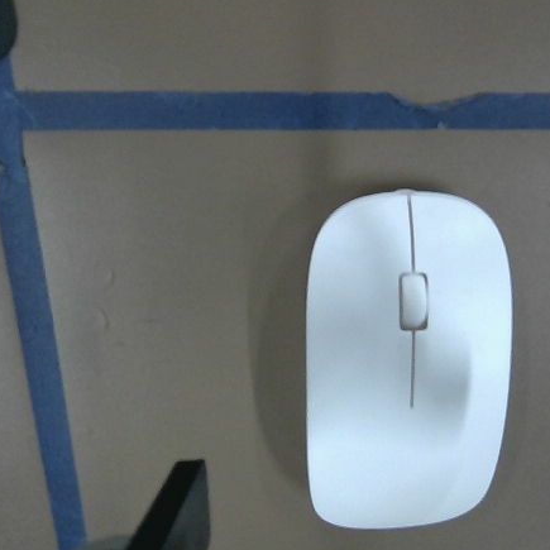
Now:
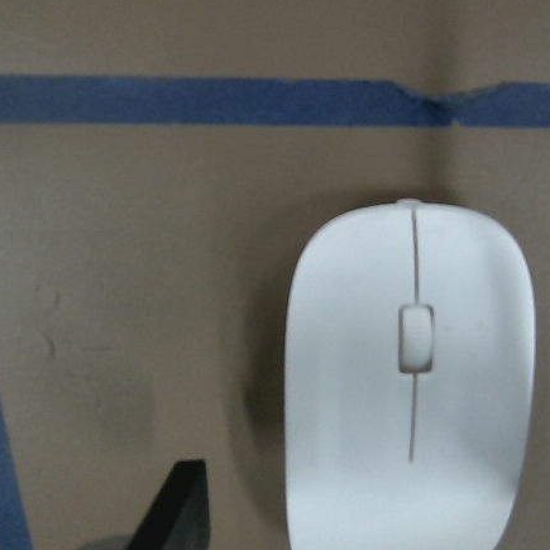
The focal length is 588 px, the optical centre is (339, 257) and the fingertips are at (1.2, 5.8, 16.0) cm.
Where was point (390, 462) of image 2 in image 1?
[393, 411]
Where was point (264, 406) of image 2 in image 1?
[286, 372]
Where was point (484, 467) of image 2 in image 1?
[472, 418]
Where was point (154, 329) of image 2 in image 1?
[194, 303]
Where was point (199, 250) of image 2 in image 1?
[232, 235]
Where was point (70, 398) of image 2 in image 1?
[120, 364]
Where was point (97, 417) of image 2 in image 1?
[144, 381]
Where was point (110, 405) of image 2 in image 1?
[155, 369]
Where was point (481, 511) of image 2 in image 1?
[470, 460]
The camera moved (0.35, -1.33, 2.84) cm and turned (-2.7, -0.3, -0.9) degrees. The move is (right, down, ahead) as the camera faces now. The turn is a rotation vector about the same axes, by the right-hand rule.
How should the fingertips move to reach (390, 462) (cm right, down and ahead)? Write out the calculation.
In image 1: (393, 411)
Lens distortion: small
Without the rotation = (393, 411) rotated by (2.7, 0.3, 0.9) degrees = (393, 383)
Disparity in y = 383 − 462 = -79 px
Pixels from centre = 383 − 257 = 126 px
Depth = (focal length × move down − pixels from centre × move ahead) / disparity = (588 × (-1.33) − 126 × 2.84) / (-79) = (-782.04 − 357.84) / (-79) = -1139.88 / (-79) = 14.4 cm
Right of the camera = (x − centre x) × depth / focal length = (390 − 339) × 14.4 / 588 = 1.2 cm
Down from the camera = (y − centre y) × depth / focal length = (462 − 257) × 14.4 / 588 = 5.0 cm
From the fingertips = (right, down, depth) − fingertips = (1.2, 5.0, 14.4) − (1.2, 5.8, 16.0) = (0.0, -0.8, -1.6) cm
Between the fingers? yes
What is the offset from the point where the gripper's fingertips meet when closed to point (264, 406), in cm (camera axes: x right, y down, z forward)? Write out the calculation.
In image 1: (286, 372)
Lens distortion: small
Without the rotation = (286, 372) rotated by (2.7, 0.3, 0.9) degrees = (288, 343)
Disparity in y = 343 − 406 = -63 px
Pixels from centre = 343 − 257 = 86 px
Depth = (focal length × move down − pixels from centre × move ahead) / disparity = (588 × (-1.33) − 86 × 2.84) / (-63) = (-782.04 − 244.24) / (-63) = -1026.28 / (-63) = 16.3 cm
Right of the camera = (x − centre x) × depth / focal length = (264 − 339) × 16.3 / 588 = -2.1 cm
Down from the camera = (y − centre y) × depth / focal length = (406 − 257) × 16.3 / 588 = 4.1 cm
From the fingertips = (right, down, depth) − fingertips = (-2.1, 4.1, 16.3) − (1.2, 5.8, 16.0) = (-3.3, -1.7, 0.3) cm
Between the fingers? maybe
